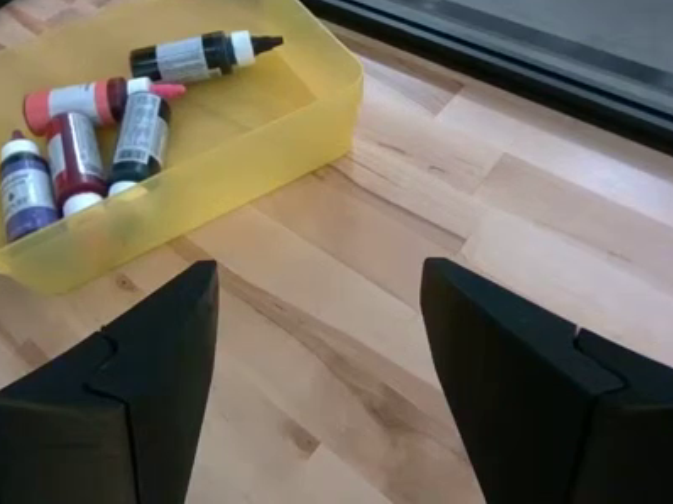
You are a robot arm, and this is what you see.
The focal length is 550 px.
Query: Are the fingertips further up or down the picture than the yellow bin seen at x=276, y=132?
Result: down
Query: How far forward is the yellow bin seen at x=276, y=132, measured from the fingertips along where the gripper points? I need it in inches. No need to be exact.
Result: 9
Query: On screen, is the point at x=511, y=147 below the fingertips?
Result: no
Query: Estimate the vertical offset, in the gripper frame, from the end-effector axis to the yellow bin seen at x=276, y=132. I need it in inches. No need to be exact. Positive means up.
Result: -1
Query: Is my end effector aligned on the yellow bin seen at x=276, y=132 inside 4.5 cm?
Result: yes
